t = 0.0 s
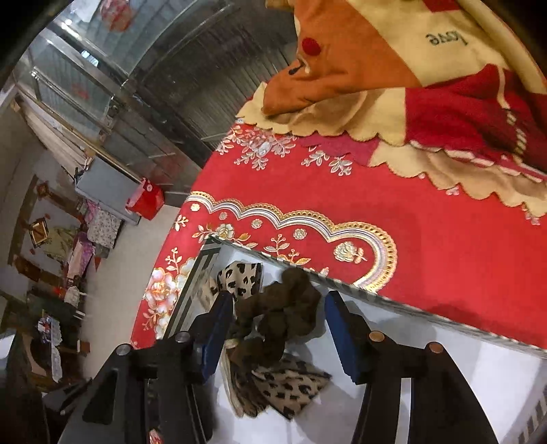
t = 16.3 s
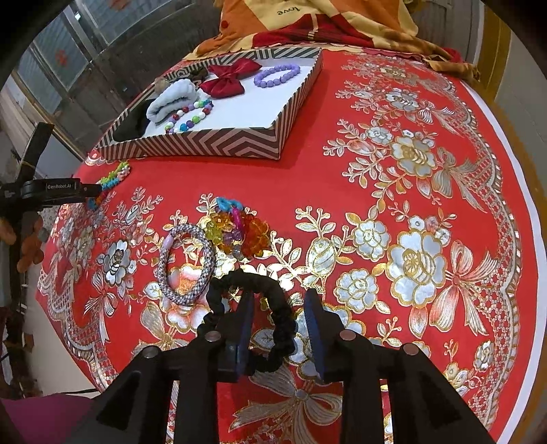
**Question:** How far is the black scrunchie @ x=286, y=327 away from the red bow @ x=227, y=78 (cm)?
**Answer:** approx. 32.3 cm

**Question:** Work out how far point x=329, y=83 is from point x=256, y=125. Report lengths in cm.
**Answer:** approx. 13.2 cm

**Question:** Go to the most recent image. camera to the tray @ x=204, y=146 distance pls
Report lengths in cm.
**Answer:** approx. 17.5 cm

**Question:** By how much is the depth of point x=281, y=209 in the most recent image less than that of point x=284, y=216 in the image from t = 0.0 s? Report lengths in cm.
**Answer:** 4.3 cm

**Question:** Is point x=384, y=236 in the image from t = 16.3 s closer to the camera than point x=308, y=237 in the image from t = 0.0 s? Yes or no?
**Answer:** yes

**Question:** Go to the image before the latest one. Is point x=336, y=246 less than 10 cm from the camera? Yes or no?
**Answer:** no

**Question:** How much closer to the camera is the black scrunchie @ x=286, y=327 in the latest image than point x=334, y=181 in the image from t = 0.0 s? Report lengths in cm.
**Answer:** 6.8 cm

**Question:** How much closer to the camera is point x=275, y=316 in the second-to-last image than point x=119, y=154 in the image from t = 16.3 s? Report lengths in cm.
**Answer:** 9.5 cm

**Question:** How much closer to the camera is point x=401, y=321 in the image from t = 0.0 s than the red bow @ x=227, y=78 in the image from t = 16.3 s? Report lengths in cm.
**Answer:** 12.1 cm

